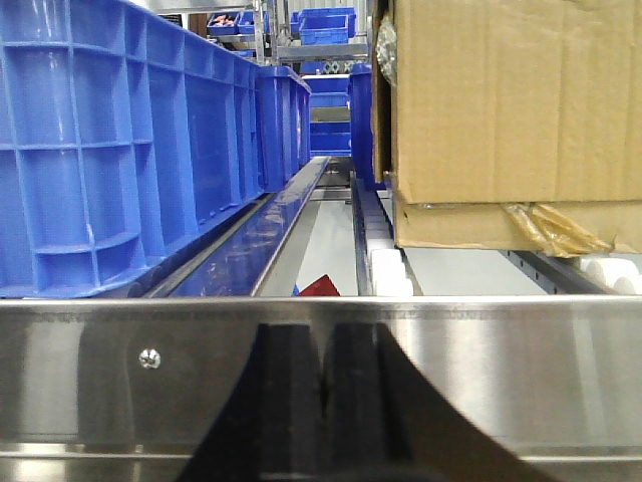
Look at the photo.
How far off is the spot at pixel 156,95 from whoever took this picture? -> approximately 0.334m
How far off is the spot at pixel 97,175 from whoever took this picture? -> approximately 0.273m
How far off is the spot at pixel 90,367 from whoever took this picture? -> approximately 0.219m
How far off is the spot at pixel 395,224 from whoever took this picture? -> approximately 0.379m
